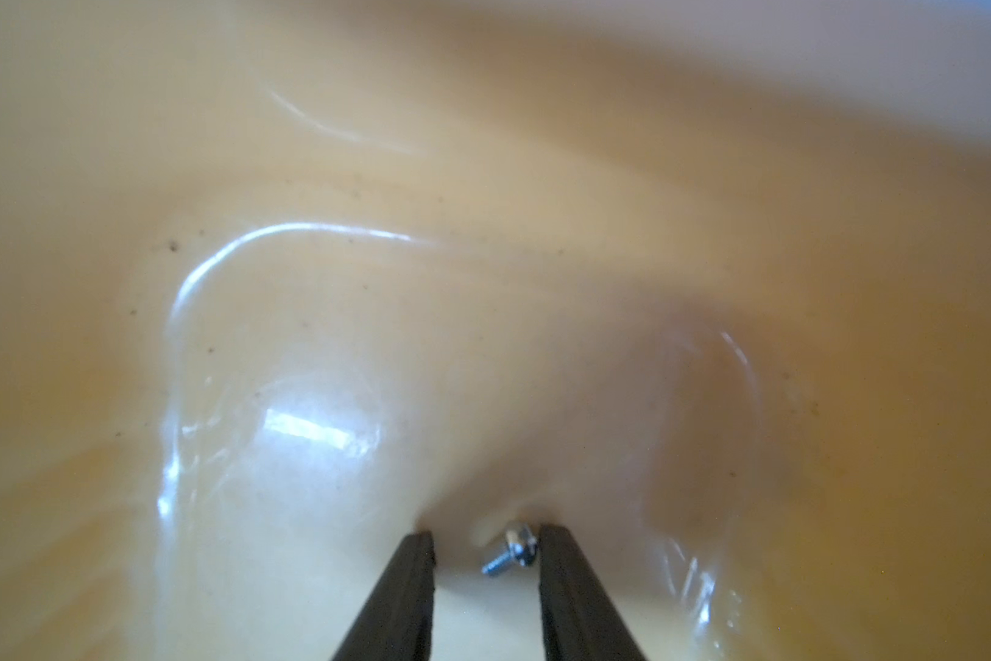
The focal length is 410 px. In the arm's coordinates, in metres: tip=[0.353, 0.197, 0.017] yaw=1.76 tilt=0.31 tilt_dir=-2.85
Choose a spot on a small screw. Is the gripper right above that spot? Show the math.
Small screw: pixel (511, 551)
Going straight down, the gripper lands at: (485, 539)
Error right in the picture ≈ 0.006 m
Error up in the picture ≈ -0.002 m
Picture right, in the arm's axes = (cos(yaw), sin(yaw)) = (cos(1.76), sin(1.76)) = (-0.188, 0.982)
Picture up, in the arm's axes = (-sin(yaw), cos(yaw)) = (-0.982, -0.188)
Move = error right × picture right + error up × picture up = 0.006 × (-0.188, 0.982) + (-0.002) × (-0.982, -0.188) = (0.001, 0.006) m
New position = tip + move = (0.353, 0.197) + (0.001, 0.006) = (0.354, 0.203) m
Length of the move = √(0.001² + 0.006²) = 0.006 m
Lined up (within 0.02 m)? 0.006 < 0.02, so yes
